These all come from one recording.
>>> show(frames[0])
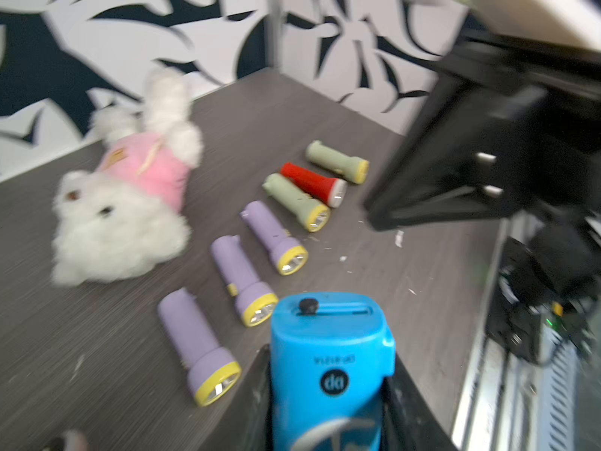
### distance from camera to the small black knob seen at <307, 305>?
About 0.08 m.

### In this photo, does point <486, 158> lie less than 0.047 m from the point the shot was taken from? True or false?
False.

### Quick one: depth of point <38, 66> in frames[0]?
About 0.43 m.

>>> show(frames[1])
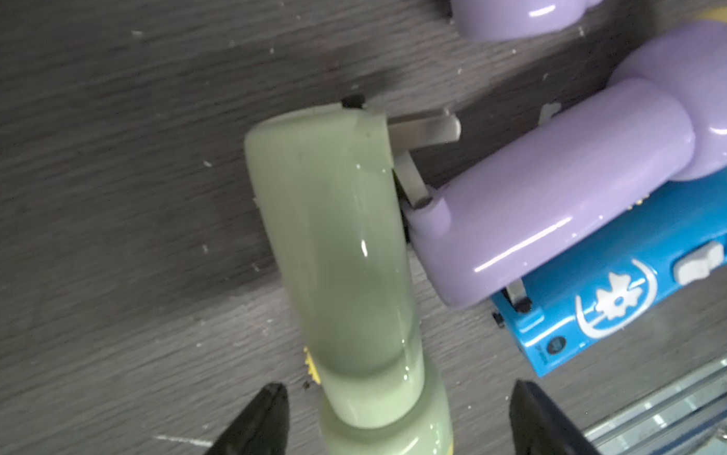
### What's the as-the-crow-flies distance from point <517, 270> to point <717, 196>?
About 0.08 m.

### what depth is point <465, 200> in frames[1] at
About 0.09 m.

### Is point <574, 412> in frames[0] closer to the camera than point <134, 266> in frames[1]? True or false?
False.

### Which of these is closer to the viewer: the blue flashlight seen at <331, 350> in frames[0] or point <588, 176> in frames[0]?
The blue flashlight seen at <331, 350> in frames[0].

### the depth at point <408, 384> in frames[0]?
About 0.07 m.

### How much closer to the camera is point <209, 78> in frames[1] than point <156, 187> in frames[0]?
0.25 m.

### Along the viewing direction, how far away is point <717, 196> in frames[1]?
About 0.11 m.

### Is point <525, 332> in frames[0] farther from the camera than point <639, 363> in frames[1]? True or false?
True.

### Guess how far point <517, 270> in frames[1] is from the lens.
About 0.09 m.

